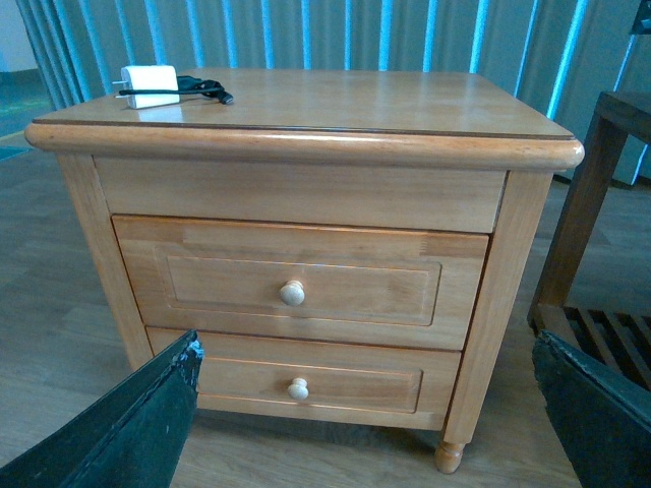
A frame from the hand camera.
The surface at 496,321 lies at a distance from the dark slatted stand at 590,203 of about 18.0 inches.
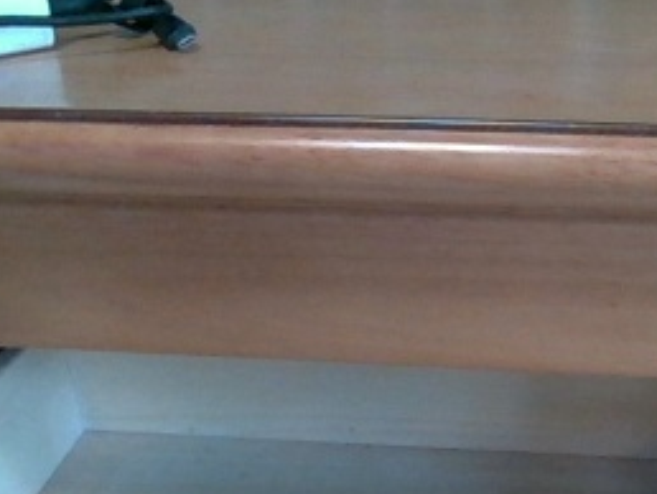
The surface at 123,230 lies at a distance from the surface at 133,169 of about 1.2 inches.
